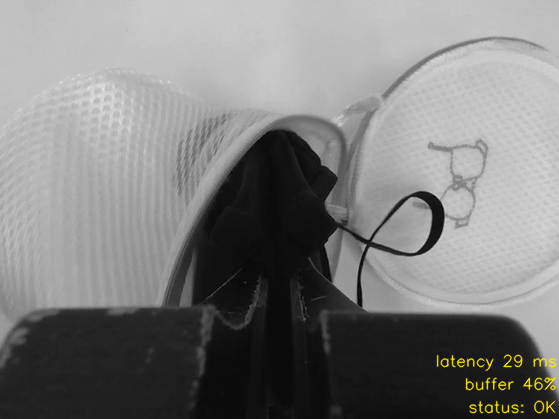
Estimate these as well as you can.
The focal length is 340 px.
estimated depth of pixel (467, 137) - 23.4 cm
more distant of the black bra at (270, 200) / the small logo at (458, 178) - the small logo
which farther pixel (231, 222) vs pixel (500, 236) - pixel (500, 236)
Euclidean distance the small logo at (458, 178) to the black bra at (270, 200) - 17.1 cm
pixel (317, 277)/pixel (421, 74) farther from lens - pixel (421, 74)
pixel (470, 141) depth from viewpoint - 23.4 cm
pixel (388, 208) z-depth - 22.9 cm
